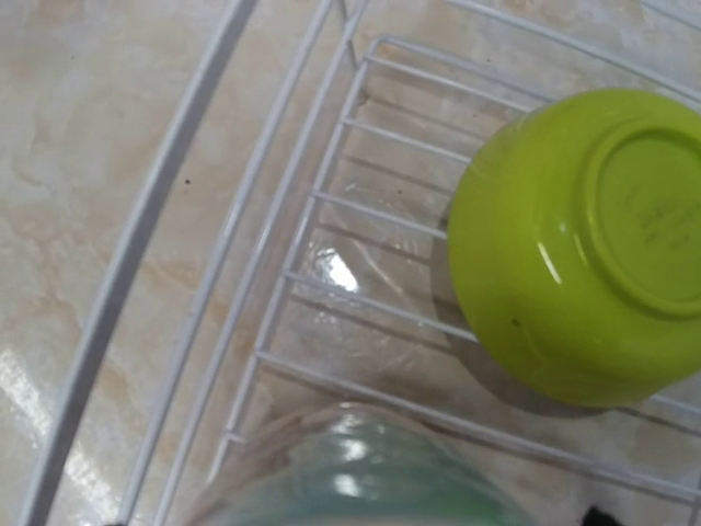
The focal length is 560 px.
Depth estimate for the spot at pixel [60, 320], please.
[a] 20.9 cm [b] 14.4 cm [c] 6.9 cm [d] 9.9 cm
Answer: a
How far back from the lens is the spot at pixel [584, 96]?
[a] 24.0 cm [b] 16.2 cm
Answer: b
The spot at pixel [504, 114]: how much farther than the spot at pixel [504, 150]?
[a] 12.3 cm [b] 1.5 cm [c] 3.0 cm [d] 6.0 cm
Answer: d
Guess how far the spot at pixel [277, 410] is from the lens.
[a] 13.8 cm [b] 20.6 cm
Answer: b
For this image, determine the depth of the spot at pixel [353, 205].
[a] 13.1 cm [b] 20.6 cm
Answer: b
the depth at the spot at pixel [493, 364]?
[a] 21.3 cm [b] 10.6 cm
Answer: a
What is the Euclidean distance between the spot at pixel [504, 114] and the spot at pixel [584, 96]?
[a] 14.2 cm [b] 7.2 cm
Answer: b
